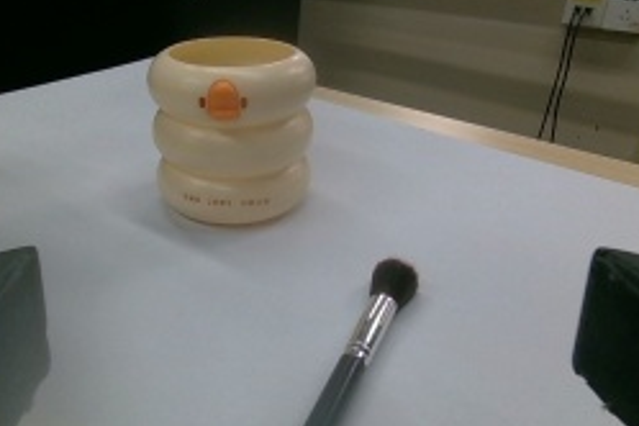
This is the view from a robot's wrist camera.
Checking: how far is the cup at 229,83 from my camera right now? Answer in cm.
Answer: 30.0 cm
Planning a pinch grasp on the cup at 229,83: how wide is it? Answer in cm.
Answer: 9.8 cm
